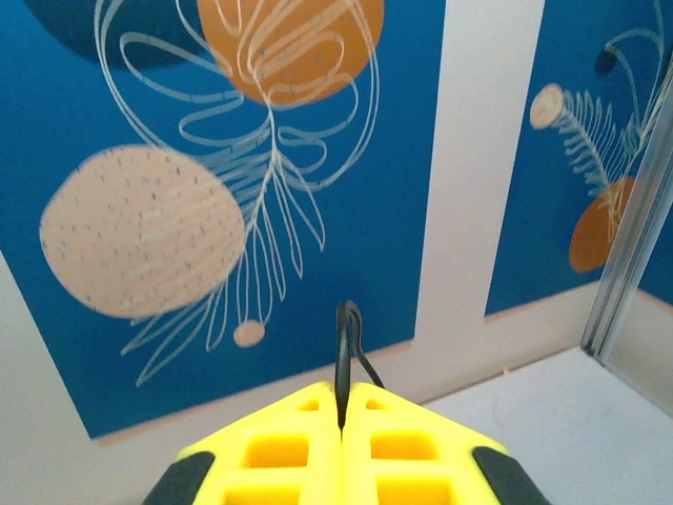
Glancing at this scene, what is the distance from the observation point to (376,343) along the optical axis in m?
0.564

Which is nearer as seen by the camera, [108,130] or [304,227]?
[108,130]

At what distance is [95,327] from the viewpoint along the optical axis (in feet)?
1.304

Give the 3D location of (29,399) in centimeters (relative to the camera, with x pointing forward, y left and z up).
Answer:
(40.4, 30.3, -14.6)

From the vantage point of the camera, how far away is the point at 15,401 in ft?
1.310

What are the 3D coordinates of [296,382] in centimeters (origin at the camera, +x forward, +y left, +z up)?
(53.8, 5.4, -17.0)

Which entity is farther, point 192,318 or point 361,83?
point 192,318

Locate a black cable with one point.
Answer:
[344,337]

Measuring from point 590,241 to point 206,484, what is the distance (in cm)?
73.0

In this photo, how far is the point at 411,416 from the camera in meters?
0.075

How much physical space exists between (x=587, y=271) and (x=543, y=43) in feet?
1.313

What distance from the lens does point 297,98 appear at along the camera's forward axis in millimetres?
376

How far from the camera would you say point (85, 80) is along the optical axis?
0.308 m

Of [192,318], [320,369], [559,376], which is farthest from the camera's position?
[559,376]

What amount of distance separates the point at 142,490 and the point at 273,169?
43.8 centimetres

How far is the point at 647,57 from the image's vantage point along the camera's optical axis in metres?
0.520

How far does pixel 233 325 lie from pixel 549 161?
44.6cm

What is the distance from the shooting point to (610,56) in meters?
0.496
